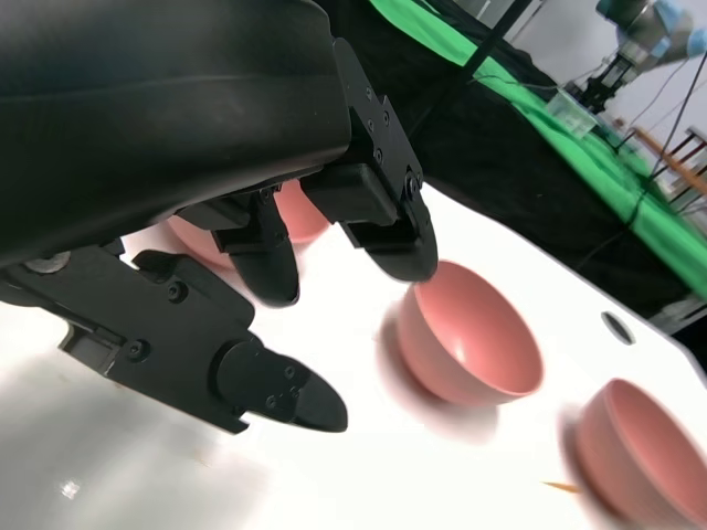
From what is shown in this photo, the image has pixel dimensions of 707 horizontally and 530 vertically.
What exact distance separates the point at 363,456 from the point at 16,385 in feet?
0.581

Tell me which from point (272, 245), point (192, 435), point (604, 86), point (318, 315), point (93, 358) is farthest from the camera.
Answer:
point (604, 86)

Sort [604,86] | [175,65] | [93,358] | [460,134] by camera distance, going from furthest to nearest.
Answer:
[604,86] > [460,134] > [93,358] > [175,65]

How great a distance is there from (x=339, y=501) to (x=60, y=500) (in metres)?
0.127

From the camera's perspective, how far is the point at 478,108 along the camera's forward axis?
913mm

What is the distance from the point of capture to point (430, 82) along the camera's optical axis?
892mm

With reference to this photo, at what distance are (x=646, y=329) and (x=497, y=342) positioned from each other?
51.7cm

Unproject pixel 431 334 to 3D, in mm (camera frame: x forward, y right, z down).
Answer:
(276, 45, 43)

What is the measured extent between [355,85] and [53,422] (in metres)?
0.186

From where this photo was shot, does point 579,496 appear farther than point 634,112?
No

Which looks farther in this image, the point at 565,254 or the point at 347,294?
the point at 565,254

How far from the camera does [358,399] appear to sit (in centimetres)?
28.5

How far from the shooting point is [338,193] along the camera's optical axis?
0.394 ft

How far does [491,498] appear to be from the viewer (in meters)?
0.289

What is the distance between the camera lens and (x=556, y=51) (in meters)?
1.681

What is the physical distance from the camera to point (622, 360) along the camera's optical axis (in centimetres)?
57.3

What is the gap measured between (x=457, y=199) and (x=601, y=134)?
0.580 meters

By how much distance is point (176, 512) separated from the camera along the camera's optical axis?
186 mm

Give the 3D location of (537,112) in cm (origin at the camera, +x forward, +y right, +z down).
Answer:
(92.0, 37.6, -32.4)

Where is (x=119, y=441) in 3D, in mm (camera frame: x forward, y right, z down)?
(193, -107, 78)

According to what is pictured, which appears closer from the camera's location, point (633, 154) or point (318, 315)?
point (318, 315)

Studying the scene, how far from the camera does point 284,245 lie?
0.510ft

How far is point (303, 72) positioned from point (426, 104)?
0.909 metres
